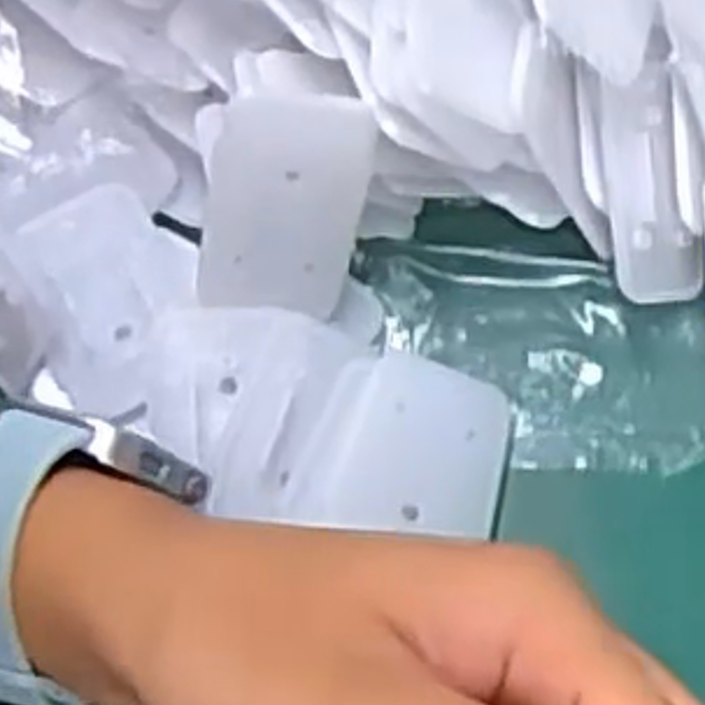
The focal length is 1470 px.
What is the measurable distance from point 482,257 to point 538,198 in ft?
0.102

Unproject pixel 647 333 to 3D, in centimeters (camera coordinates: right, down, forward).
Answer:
(8.6, -0.6, 42.4)

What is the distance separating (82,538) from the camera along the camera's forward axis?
31.2 cm

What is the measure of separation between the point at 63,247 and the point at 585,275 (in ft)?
0.507

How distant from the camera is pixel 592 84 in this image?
1.292ft

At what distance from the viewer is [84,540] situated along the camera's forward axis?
0.312m

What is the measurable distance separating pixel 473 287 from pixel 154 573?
0.562ft

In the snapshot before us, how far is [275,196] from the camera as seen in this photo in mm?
413

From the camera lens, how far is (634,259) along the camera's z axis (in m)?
0.408

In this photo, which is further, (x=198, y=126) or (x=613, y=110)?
(x=198, y=126)

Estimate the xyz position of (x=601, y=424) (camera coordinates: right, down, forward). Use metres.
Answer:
(0.070, 0.020, 0.414)

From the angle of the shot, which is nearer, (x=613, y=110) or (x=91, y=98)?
(x=613, y=110)

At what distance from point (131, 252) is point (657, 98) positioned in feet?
0.522

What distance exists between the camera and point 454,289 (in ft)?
1.440

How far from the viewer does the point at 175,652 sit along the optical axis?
0.280 meters

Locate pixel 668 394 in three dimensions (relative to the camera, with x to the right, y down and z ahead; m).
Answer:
(0.089, 0.012, 0.414)

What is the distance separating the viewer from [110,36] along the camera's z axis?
428 millimetres

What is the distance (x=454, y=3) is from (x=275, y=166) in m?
0.068

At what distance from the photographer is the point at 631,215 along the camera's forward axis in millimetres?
406

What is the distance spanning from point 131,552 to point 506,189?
0.549 ft
